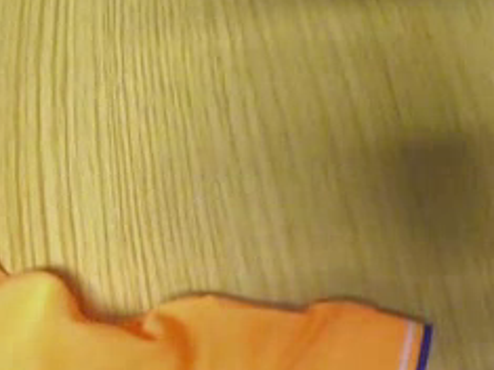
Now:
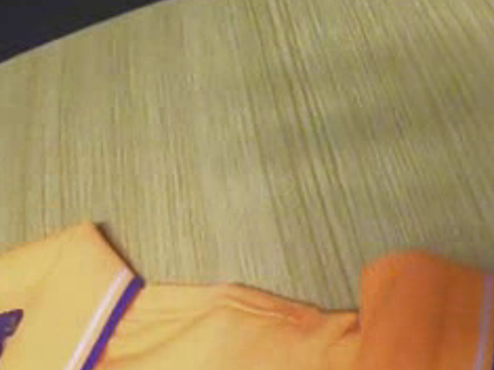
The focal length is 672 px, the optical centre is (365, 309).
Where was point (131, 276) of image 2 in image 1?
out of view
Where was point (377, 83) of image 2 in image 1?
out of view
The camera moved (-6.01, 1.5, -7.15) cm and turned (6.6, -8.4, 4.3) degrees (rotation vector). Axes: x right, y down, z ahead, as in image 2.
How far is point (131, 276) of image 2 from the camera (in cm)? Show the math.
Match in image 1: out of view, so can't triangulate
Estimated depth ≈ 27.3 cm
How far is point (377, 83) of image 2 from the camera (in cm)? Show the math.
Match in image 1: out of view, so can't triangulate
Estimated depth ≈ 29.4 cm
